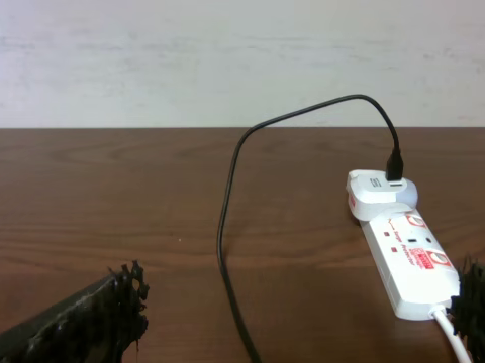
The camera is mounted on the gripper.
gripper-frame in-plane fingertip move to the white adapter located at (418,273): 110 millimetres right, then 121 millimetres down
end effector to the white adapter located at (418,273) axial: 153 millimetres
